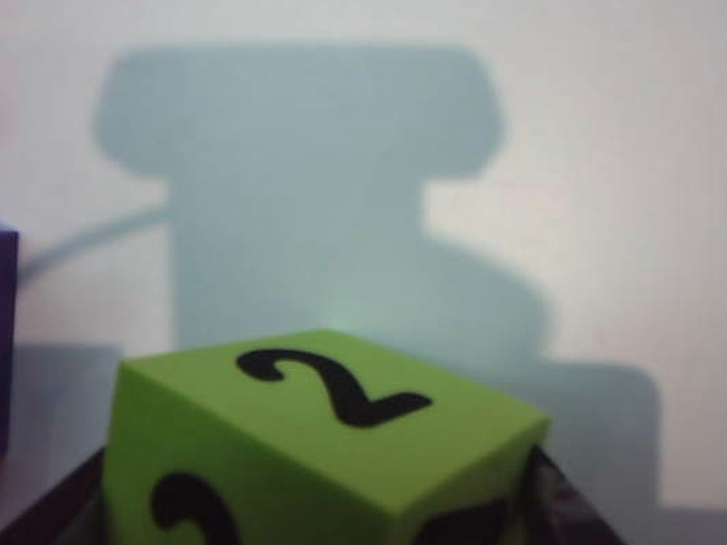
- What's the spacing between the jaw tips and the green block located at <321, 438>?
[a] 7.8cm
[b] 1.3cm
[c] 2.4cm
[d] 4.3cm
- [c]
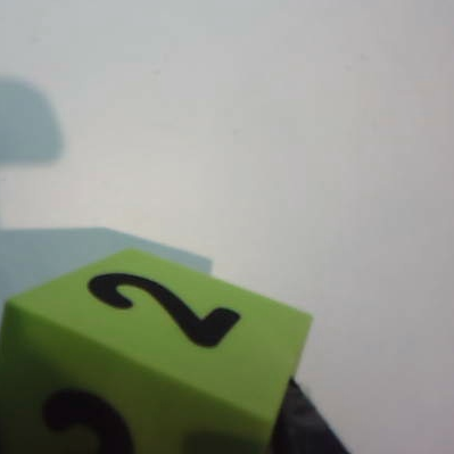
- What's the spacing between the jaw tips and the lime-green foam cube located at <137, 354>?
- 2.0cm.
